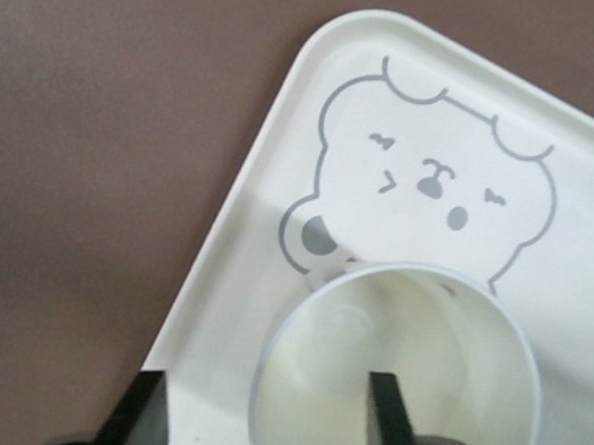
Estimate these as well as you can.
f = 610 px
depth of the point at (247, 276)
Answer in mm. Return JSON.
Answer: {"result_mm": 230}
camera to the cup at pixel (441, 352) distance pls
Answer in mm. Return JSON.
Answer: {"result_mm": 230}
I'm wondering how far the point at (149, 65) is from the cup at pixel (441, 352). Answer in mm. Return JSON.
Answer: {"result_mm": 153}
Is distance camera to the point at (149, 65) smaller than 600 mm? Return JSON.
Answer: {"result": true}
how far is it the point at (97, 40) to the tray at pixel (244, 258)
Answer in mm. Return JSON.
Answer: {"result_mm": 98}
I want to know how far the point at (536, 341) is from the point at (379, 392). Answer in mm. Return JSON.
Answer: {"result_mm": 125}
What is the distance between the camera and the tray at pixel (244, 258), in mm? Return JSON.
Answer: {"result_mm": 230}
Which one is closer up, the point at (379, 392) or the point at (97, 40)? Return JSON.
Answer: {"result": "point at (379, 392)"}
